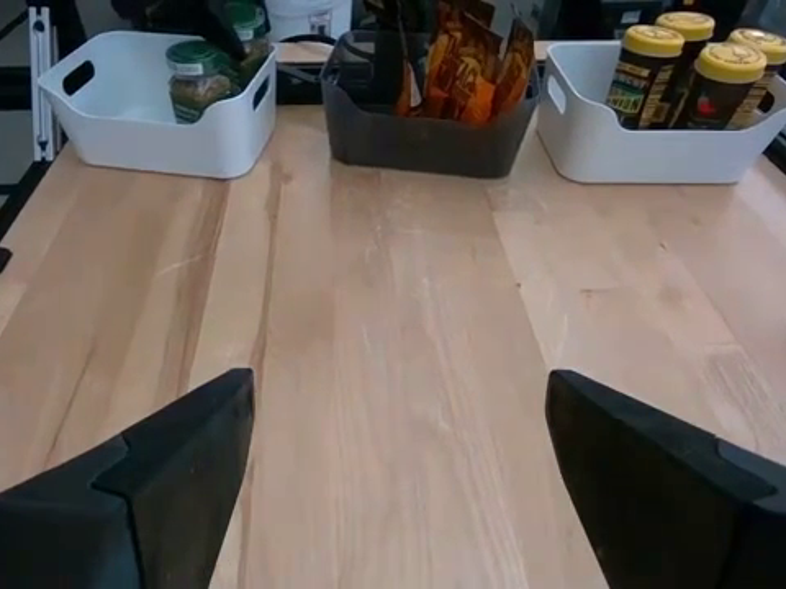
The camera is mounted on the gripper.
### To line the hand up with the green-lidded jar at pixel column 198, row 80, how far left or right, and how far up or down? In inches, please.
left by 5.7, then up by 2.8

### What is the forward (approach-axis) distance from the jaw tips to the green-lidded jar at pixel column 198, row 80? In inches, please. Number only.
16.1

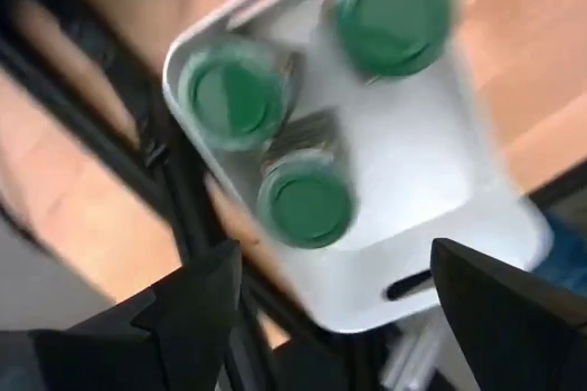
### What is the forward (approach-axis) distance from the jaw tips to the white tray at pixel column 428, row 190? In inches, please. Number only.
6.2

